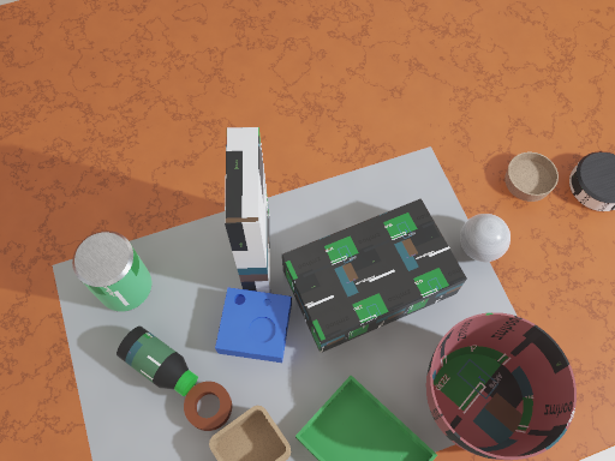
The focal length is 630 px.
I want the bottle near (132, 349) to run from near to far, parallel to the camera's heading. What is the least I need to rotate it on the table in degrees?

56°

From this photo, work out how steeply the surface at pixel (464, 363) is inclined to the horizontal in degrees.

0°

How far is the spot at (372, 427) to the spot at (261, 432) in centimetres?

14.0 cm

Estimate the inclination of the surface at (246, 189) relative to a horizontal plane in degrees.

0°

